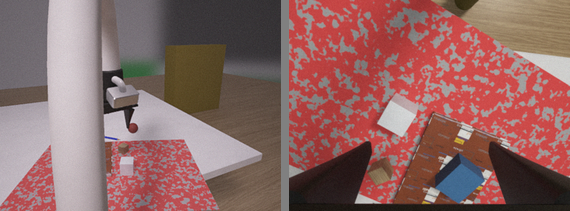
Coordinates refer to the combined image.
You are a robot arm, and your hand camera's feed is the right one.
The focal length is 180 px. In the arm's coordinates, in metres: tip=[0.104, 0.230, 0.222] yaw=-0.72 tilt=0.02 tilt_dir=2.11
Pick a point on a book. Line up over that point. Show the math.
Book: at (438, 153)
Going straight down, the gripper lands at: (432, 87)
Gap right in the image ≈ 0.011 m
Gap up in the image ≈ -0.098 m
Image right, in the arm's axes = (cos(yaw), sin(yaw)) = (cos(-0.72), sin(-0.72)) = (0.752, -0.659)
Image up, in the arm's axes = (-sin(yaw), cos(yaw)) = (0.659, 0.752)
Move = gap right * image right + gap up * image up = 0.011 * (0.752, -0.659) + (-0.098) * (0.659, 0.752) = (-0.056, -0.081) m
New position = tip + move = (0.104, 0.230) + (-0.056, -0.081) = (0.048, 0.149) m
Length of the move = sqrt((-0.056)^2 + (-0.081)^2) = 0.098 m
Lined up before moving (within 0.02 m)? 0.098 >= 0.02, so no
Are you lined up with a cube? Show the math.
Cube: at (398, 115)
Going straight down, the gripper lands at: (432, 87)
Gap right in the image ≈ -0.041 m
Gap up in the image ≈ -0.026 m
Image right, in the arm's axes = (cos(yaw), sin(yaw)) = (cos(-0.72), sin(-0.72)) = (0.752, -0.659)
Image up, in the arm's axes = (-sin(yaw), cos(yaw)) = (0.659, 0.752)
Move = gap right * image right + gap up * image up = -0.041 * (0.752, -0.659) + (-0.026) * (0.659, 0.752) = (-0.048, 0.007) m
New position = tip + move = (0.104, 0.230) + (-0.048, 0.007) = (0.056, 0.237) m
Length of the move = sqrt((-0.048)^2 + 0.007^2) = 0.049 m
Lined up (within 0.02 m)? 0.049 >= 0.02, so no
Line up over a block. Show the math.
Block: at (459, 178)
Going straight down, the gripper lands at: (432, 87)
Gap right in the image ≈ 0.040 m
Gap up in the image ≈ -0.121 m
Image right, in the arm's axes = (cos(yaw), sin(yaw)) = (cos(-0.72), sin(-0.72)) = (0.752, -0.659)
Image up, in the arm's axes = (-sin(yaw), cos(yaw)) = (0.659, 0.752)
Move = gap right * image right + gap up * image up = 0.040 * (0.752, -0.659) + (-0.121) * (0.659, 0.752) = (-0.050, -0.117) m
New position = tip + move = (0.104, 0.230) + (-0.050, -0.117) = (0.054, 0.113) m
Length of the move = sqrt((-0.050)^2 + (-0.117)^2) = 0.127 m
Lined up before moving (within 0.02 m)? 0.127 >= 0.02, so no
